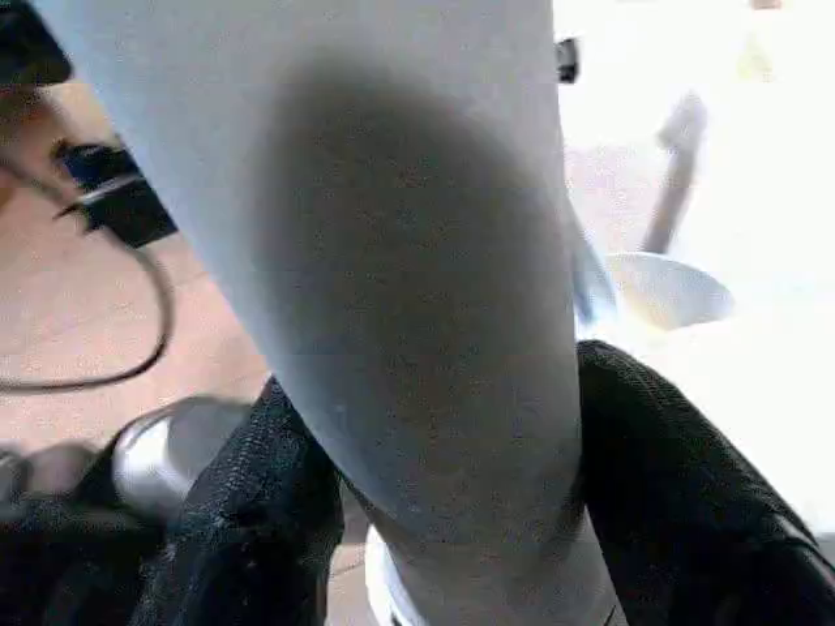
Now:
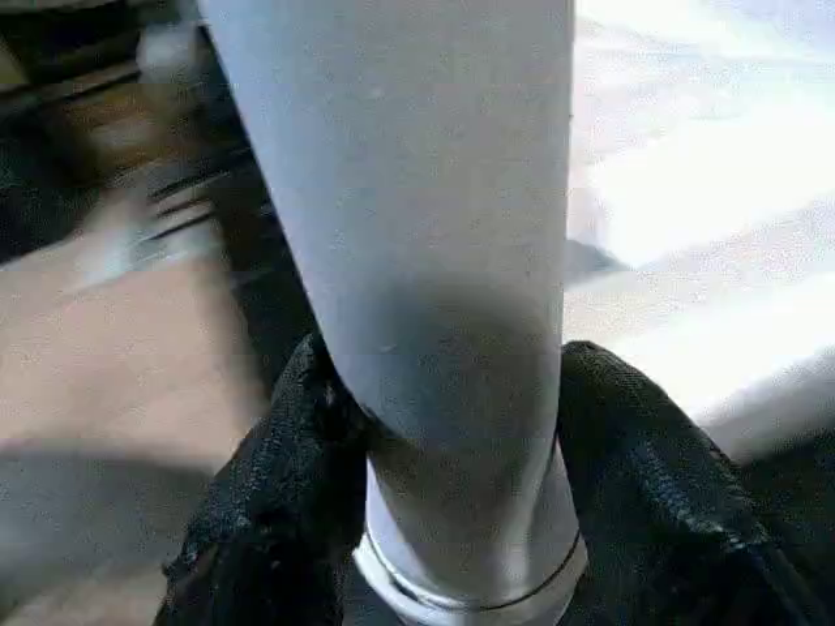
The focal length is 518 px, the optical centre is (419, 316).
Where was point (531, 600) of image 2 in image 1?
out of view
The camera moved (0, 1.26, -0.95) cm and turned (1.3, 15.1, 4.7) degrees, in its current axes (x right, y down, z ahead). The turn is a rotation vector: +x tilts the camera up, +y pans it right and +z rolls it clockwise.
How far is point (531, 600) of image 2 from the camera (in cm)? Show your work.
Same point in image 1: out of view, so can't triangulate
Depth by eye ≈ 11.0 cm
